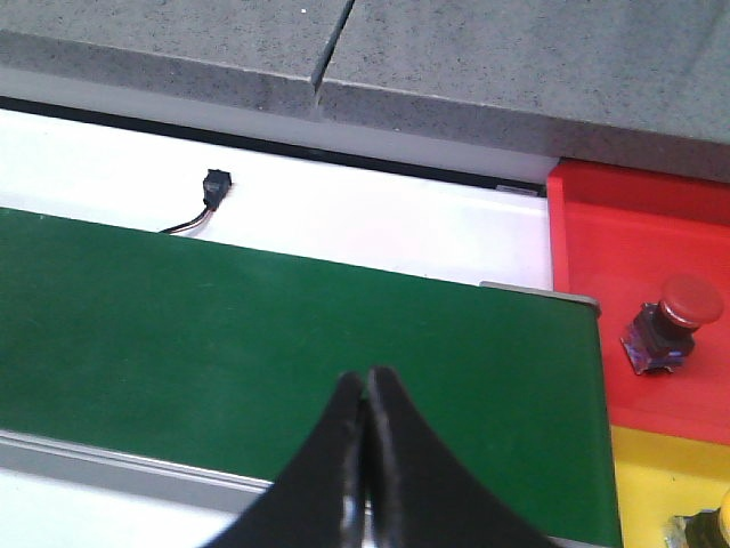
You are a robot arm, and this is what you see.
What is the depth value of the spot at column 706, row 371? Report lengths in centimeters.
around 41.8 cm
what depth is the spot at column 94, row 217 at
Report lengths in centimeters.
around 48.5 cm
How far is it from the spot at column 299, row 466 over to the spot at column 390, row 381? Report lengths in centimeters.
around 3.2 cm
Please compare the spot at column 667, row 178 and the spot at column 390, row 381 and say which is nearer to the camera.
the spot at column 390, row 381
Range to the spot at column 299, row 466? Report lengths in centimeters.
around 7.8 cm
